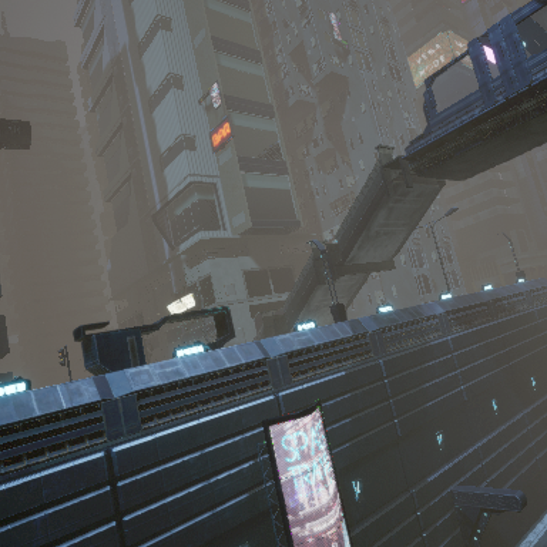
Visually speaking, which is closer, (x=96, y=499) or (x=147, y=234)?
(x=96, y=499)

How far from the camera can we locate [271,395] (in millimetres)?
17676

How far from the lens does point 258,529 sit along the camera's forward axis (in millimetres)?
16001

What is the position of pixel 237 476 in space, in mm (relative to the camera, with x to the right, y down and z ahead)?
(-1108, 6824, 15843)

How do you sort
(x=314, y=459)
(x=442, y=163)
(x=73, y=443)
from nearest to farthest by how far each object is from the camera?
1. (x=73, y=443)
2. (x=314, y=459)
3. (x=442, y=163)

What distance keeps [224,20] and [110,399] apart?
41168 millimetres

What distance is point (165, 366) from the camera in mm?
16439

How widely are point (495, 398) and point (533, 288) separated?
40.0 feet

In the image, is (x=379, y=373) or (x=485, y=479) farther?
(x=485, y=479)

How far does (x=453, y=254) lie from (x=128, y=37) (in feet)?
140

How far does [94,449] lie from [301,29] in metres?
52.9

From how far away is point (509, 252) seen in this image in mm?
64049

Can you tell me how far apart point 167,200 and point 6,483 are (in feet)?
115

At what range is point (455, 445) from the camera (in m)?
22.9

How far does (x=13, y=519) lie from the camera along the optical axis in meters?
12.7

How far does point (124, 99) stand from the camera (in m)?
51.5

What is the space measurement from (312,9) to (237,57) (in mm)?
14519

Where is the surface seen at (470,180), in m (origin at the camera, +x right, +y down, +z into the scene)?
(31.99, -15.15, 69.47)

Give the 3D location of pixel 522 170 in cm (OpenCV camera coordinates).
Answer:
(4155, -1732, 7047)

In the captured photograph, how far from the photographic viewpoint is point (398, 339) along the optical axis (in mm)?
22785

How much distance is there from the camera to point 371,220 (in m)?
24.3

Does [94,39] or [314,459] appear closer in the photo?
[314,459]

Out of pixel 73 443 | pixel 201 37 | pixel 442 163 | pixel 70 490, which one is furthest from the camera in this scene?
pixel 201 37
